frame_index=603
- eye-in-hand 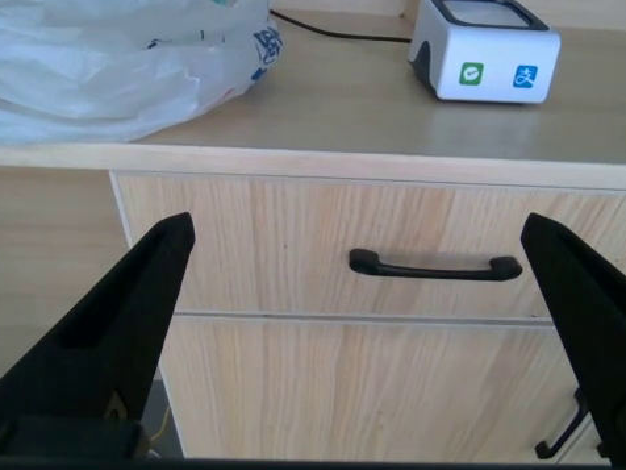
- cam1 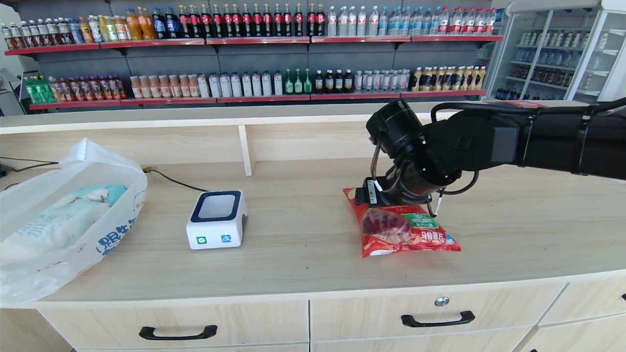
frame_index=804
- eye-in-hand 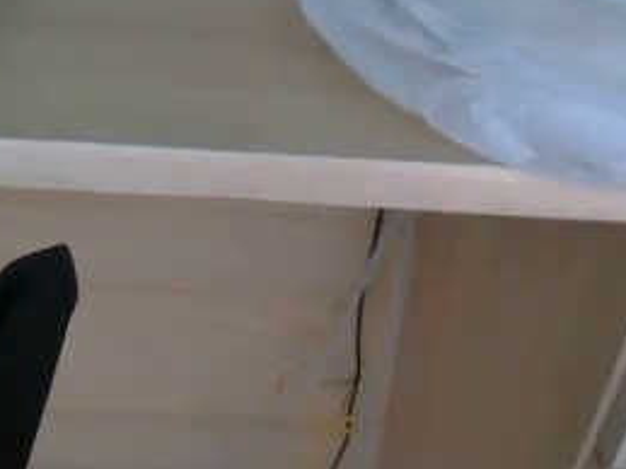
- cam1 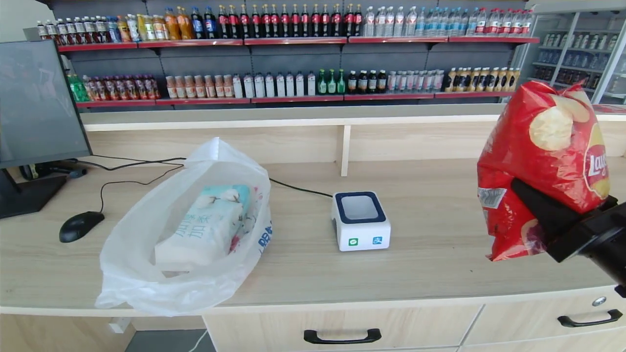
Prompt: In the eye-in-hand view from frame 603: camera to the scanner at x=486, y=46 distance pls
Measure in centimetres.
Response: approximately 31.6 cm

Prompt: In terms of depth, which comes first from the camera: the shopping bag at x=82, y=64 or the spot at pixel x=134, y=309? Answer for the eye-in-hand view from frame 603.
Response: the spot at pixel x=134, y=309

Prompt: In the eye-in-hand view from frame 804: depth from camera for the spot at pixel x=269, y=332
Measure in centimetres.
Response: approximately 85.6 cm

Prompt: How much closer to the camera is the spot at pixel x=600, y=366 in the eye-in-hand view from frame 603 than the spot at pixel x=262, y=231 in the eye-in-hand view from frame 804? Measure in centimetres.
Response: 69.8 cm

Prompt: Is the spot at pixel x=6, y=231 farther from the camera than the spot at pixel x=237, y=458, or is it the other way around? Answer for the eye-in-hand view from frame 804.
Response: the spot at pixel x=237, y=458

